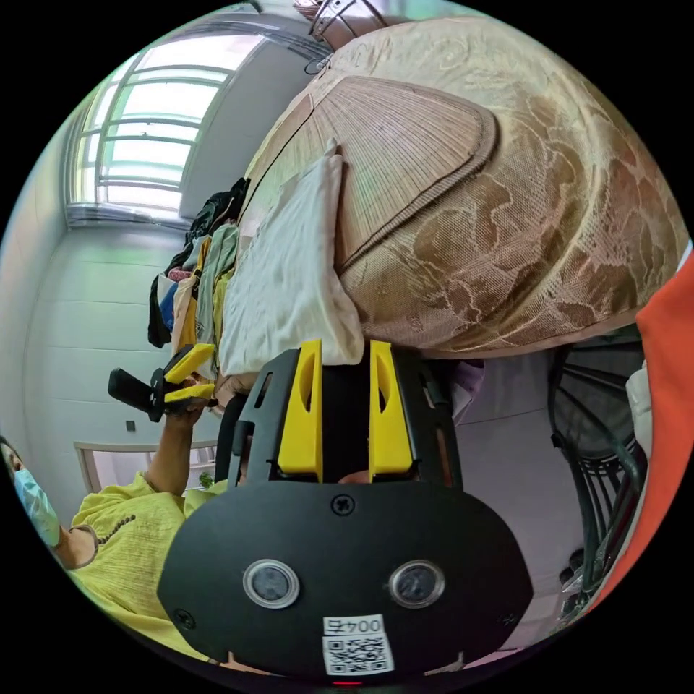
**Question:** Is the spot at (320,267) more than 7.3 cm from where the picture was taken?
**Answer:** Yes.

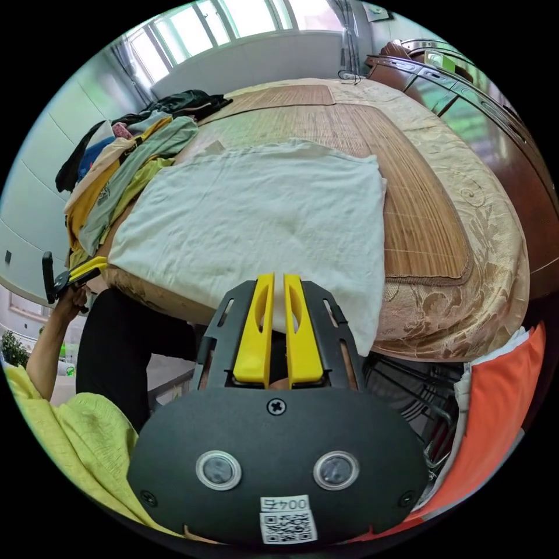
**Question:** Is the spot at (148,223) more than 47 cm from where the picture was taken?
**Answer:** No.

